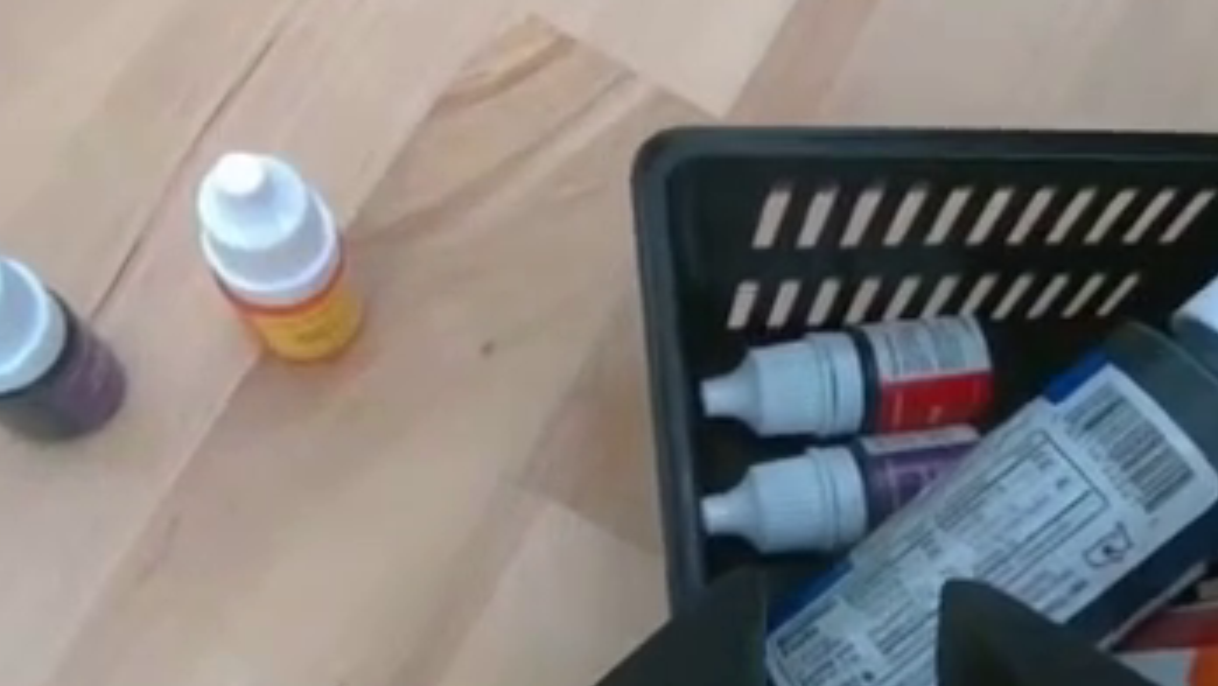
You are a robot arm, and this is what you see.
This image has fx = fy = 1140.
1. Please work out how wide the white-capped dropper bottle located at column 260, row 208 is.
About 0.017 m
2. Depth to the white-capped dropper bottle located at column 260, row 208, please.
About 0.147 m
